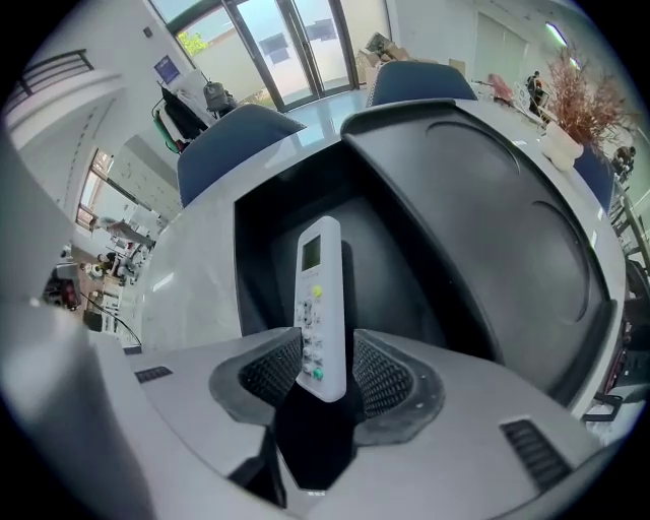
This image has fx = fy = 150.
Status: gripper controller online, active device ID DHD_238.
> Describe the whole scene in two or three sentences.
A gripper holds a white remote control above a dark open container on a glossy white table. Blue chairs stand around the table, and a vase of reddish dried branches sits on it. In the background there are glass doors, a rack with clothes and a bag, and a cluttered room.
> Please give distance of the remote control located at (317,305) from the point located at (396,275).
71 millimeters.
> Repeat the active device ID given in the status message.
DHD_238
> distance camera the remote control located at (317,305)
112 millimeters.
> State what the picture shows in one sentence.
A wide-angle view of a gripper holding a white remote control over a dark container on a white table in a bright room.
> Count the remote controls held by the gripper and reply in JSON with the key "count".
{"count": 1}
